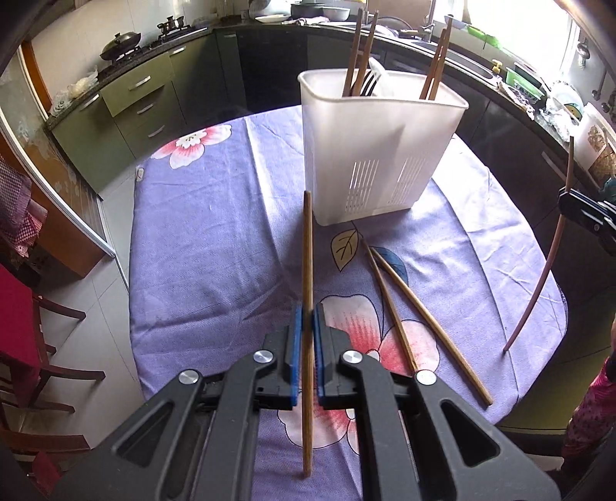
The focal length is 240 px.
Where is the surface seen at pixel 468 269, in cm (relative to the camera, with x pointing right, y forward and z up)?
(20.2, 24.3, -2.1)

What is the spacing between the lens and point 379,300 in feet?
0.758

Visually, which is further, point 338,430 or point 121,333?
point 121,333

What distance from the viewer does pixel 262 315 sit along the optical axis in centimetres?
22.5

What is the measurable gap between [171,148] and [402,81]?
1.298 ft

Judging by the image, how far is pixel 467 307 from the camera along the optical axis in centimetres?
22.3

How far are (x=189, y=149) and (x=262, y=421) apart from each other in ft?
1.360

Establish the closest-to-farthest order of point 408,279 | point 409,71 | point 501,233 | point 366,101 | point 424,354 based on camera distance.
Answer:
point 366,101, point 424,354, point 408,279, point 501,233, point 409,71

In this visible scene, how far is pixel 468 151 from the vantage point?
1.161ft

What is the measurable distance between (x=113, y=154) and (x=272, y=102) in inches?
46.61

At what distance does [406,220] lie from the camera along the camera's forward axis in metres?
0.274

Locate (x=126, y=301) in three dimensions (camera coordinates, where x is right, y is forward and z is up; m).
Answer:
(-0.937, 0.953, -0.255)

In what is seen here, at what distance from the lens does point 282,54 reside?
36.22 inches

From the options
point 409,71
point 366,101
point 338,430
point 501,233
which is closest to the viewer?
point 366,101

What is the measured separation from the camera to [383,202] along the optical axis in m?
0.252

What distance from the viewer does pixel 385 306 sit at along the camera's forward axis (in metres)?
0.228

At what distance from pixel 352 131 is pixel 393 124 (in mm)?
34

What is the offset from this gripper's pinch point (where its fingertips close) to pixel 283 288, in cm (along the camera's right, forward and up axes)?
(-2.3, 10.7, -0.1)

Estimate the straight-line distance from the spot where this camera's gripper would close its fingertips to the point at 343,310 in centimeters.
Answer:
10.6

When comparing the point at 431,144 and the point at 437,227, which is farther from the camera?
the point at 437,227

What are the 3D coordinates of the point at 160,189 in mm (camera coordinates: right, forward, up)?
(-228, 310, 99)

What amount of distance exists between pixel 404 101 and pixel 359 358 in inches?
6.50

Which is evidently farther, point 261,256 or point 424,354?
point 261,256

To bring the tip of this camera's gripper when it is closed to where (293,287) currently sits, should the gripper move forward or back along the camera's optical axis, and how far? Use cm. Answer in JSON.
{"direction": "forward", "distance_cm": 10.7}

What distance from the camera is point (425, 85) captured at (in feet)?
0.561

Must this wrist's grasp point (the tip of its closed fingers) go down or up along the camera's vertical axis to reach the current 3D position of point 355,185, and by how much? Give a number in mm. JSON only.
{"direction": "up", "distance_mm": 98}

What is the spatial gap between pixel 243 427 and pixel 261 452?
0.597 feet
